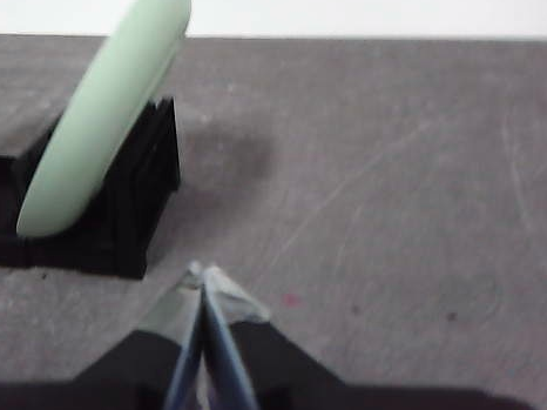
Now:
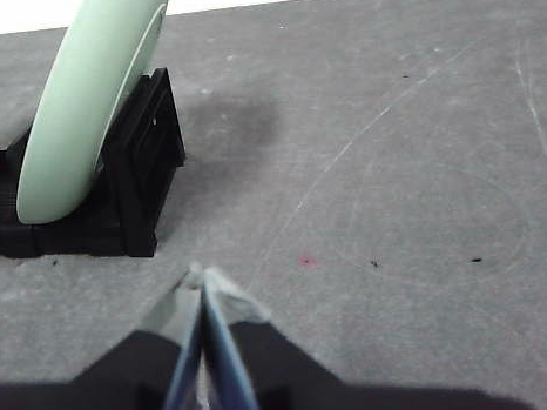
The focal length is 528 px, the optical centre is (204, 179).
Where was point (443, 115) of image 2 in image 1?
[430, 170]
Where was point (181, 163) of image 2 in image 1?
[175, 189]
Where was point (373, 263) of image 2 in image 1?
[354, 309]
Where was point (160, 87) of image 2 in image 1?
[165, 117]
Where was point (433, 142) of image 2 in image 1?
[419, 196]
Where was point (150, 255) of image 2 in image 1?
[140, 278]
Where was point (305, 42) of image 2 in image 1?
[305, 82]
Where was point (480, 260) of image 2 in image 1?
[455, 317]
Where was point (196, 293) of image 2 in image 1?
on the gripper
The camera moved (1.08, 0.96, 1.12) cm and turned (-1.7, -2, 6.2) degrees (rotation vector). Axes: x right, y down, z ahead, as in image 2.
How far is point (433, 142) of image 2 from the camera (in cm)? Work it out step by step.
Same point in image 1: (419, 196)
Lens distortion: small
With the camera's turn undone = (419, 196) rotated by (1.7, 2, -6.2) degrees = (441, 156)
Disparity in y = 156 - 142 = 14 px
Pixels from centre = 156 - 179 = -23 px
Depth = (focal length * move down - pixels from centre * move ahead) / disparity = (528 * 0.96 - (-23) * 1.12) / 14 = (506.88 - (-25.76)) / 14 = 532.64 / 14 = 38.0 cm
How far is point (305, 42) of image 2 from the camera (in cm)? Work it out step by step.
Same point in image 1: (305, 82)
Lens distortion: small
With the camera's turn undone = (305, 82) rotated by (1.7, 2, -6.2) degrees = (313, 53)
Disparity in y = 53 - 42 = 11 px
Pixels from centre = 53 - 179 = -126 px
Depth = (focal length * move down - pixels from centre * move ahead) / disparity = (528 * 0.96 - (-126) * 1.12) / 11 = (506.88 - (-141.12)) / 11 = 648 / 11 = 58.9 cm
